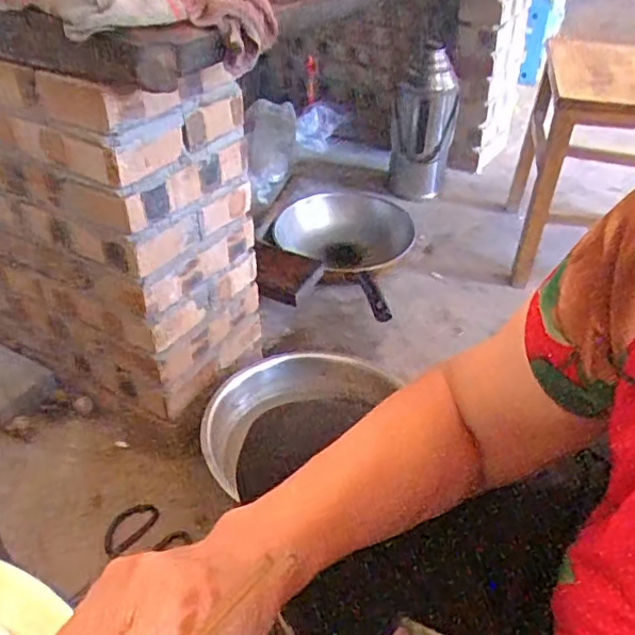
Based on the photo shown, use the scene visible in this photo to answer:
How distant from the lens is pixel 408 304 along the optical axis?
1.284 metres

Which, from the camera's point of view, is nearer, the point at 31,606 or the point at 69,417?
the point at 31,606

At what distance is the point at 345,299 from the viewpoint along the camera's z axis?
4.431 ft

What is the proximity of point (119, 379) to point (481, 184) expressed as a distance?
1305 millimetres

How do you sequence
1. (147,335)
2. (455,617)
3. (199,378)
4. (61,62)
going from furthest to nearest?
(199,378) → (147,335) → (61,62) → (455,617)

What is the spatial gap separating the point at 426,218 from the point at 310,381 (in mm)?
659

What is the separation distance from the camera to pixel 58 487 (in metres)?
0.968

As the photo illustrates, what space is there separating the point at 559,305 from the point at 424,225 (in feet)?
4.086

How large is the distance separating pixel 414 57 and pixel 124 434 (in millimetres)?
1137

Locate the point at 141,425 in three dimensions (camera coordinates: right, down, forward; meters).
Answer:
(-0.287, 0.176, 1.047)

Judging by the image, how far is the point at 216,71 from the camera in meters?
0.810

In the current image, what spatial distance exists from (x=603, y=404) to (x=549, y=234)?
112.7 cm

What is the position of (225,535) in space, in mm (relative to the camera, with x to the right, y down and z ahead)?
(-46, 109, 322)

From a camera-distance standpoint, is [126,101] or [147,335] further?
[147,335]

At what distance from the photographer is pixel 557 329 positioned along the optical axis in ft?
1.088

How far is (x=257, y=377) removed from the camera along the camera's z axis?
1.051 metres

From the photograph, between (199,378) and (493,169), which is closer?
(199,378)

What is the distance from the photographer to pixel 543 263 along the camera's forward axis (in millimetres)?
1399

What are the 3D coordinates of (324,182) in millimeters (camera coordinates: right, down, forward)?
(18, -355, 1693)

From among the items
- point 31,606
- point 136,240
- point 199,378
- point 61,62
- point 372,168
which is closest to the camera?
point 31,606

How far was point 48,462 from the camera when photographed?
3.321 ft

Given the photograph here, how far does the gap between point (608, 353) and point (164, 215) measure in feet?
2.125

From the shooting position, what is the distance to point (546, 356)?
0.337 metres
